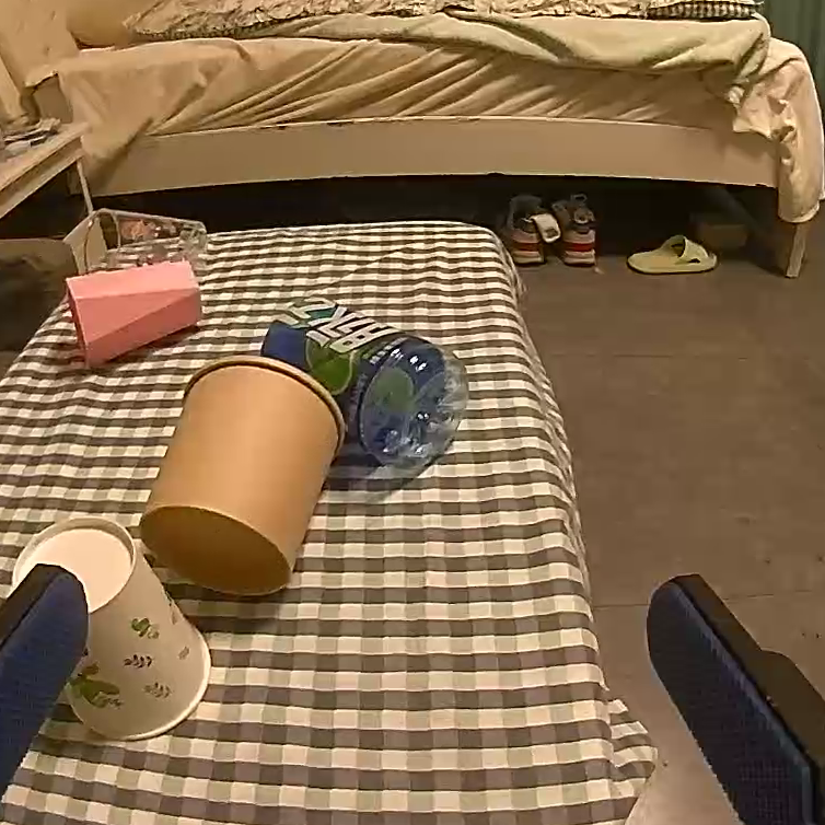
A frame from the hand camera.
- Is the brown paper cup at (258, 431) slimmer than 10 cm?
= yep
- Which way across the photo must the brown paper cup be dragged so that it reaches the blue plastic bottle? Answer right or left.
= right
